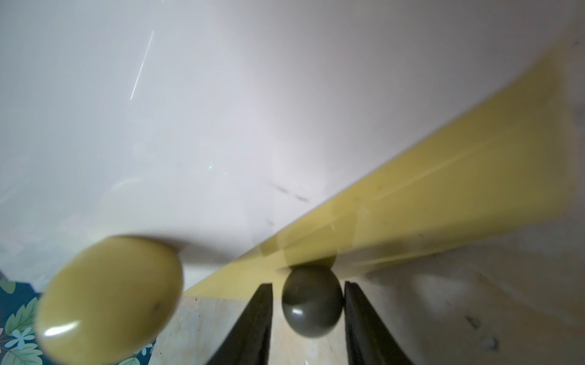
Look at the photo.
The left/right gap between the gripper fingers and the yellow knob measures 1.8 in to the left.
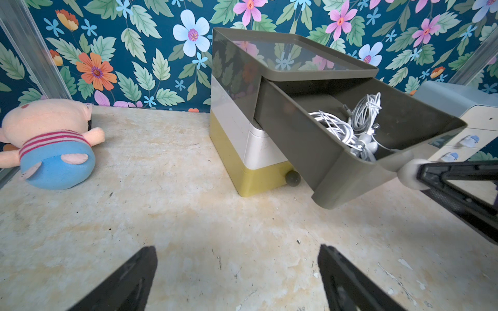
The left/right gap between the gripper fingers and the plush pig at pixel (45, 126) measures 12.2 in to the left.
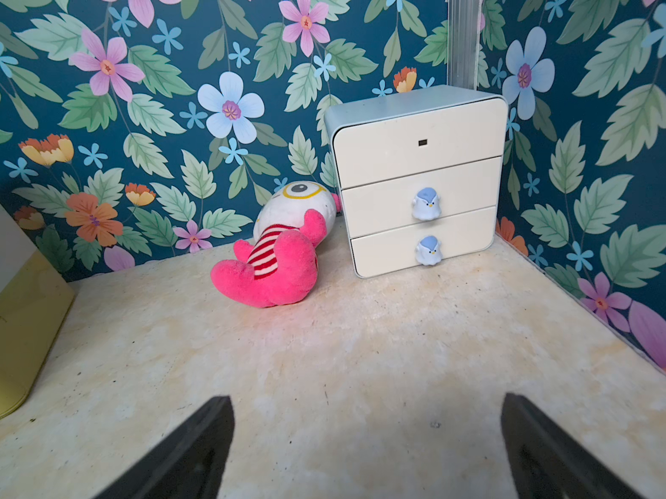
The left/right gap between the gripper fingers and the white drawer at pixel (378, 149) measures 0.6 in to the right.
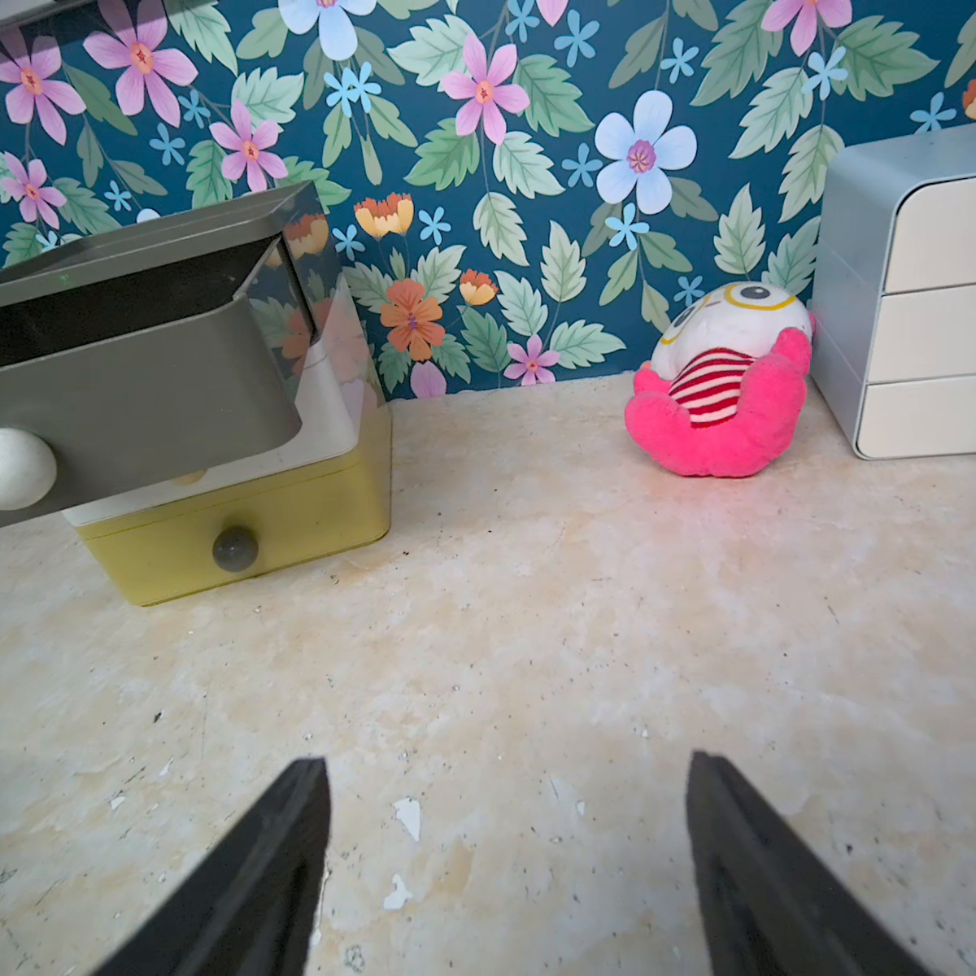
The left/right gap between the gripper fingers and the grey drawer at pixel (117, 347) measures 5.6 in to the left.
